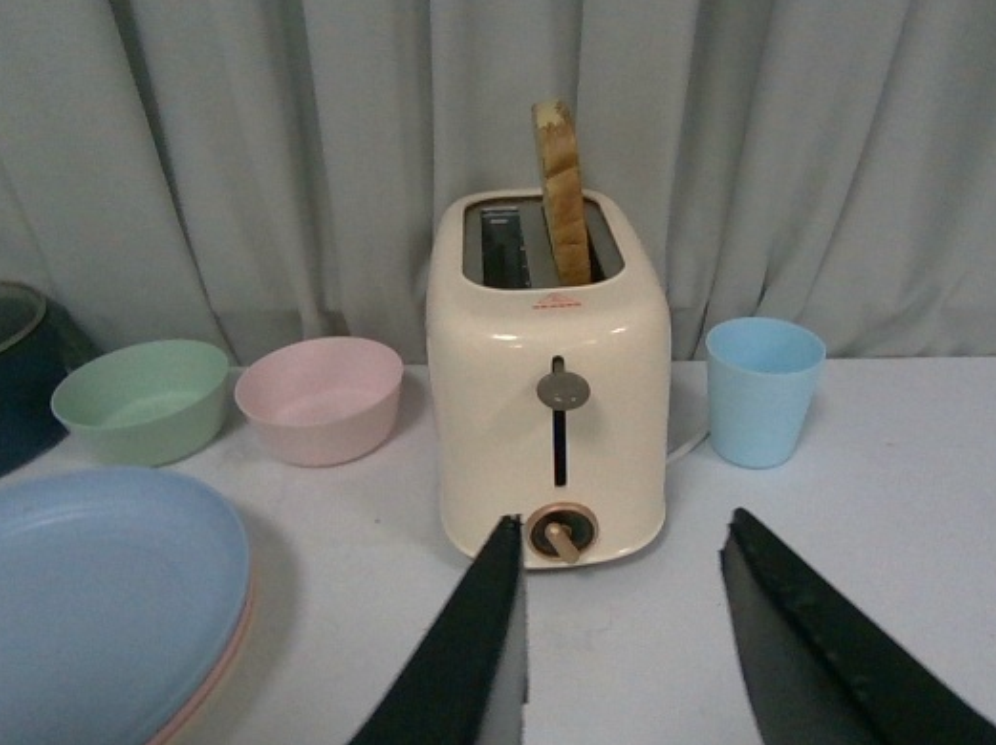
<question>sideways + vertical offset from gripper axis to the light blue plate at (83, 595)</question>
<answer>263 millimetres left, then 264 millimetres down</answer>
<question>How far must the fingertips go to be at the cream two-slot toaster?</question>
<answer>258 millimetres</answer>
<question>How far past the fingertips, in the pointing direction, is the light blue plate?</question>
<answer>228 millimetres</answer>
